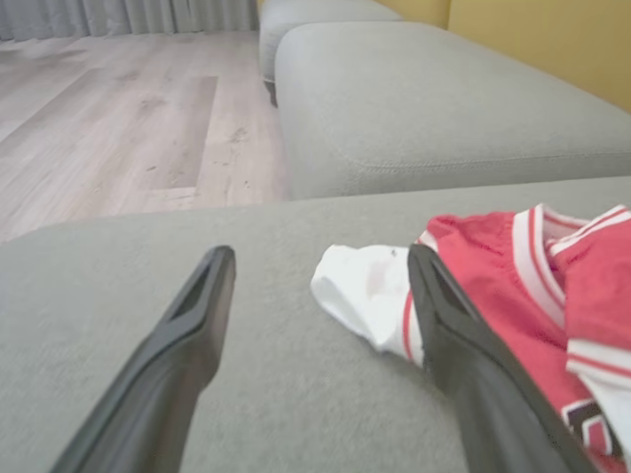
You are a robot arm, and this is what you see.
the surface at 521,327 vs the surface at 492,412, which is further away
When the surface at 521,327 and the surface at 492,412 are compared by camera distance, the farther is the surface at 521,327.
Is the surface at 522,137 more distant from the camera than 50 in? (Y/N)
N
Quick one: the surface at 95,294 or the surface at 360,171, which is farther out from the camera?
From the camera's viewpoint, the farther of the surface at 360,171 and the surface at 95,294 is the surface at 360,171.
Tell me the distance between the surface at 522,137 and the surface at 521,327. No need to be exact.
The estimated distance from the surface at 521,327 to the surface at 522,137 is 19 in.
Please determine how far apart the surface at 360,171 and the surface at 95,294 are. No need to be exact.
As the crow flies, the surface at 360,171 to the surface at 95,294 is 15 in.
distance from the surface at 492,412 to the surface at 468,264? No need to be exact.
The surface at 468,264 lies at a distance from the surface at 492,412 of about 7 in.
Compute the depth of the surface at 468,264 in camera coordinates. No need to be exact.
From the lens, the surface at 468,264 is about 10 in away.
Could you estimate how far the surface at 485,268 is from the camera? No need to be exact.
The surface at 485,268 lies at roughly 9 in from the camera.
